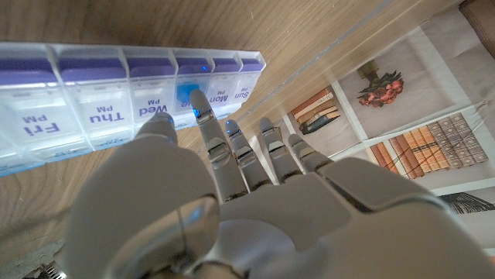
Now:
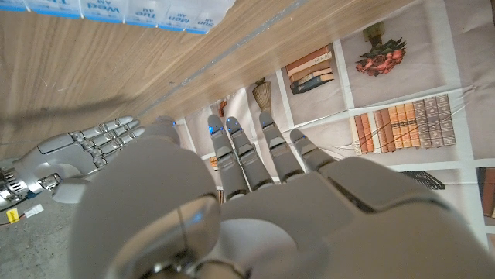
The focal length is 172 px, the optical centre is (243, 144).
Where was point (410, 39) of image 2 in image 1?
[404, 70]
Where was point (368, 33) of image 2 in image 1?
[363, 71]
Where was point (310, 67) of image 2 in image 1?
[314, 108]
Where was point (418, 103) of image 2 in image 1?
[432, 125]
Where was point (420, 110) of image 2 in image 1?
[437, 131]
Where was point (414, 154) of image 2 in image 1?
[447, 176]
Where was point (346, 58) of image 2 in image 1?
[347, 95]
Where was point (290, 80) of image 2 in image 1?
[298, 123]
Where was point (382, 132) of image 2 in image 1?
[404, 158]
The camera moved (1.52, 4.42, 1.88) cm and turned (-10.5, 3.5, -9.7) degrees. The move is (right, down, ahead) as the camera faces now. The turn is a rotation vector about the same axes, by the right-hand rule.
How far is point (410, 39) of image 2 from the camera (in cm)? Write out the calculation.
Match in image 1: (404, 70)
Lens distortion: small, but non-square pixels can throw off triangulation
Depth by eye ~ 38.5 cm
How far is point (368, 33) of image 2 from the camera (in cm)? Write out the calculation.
Match in image 1: (363, 71)
Lens distortion: small, but non-square pixels can throw off triangulation
Depth by eye ~ 42.2 cm
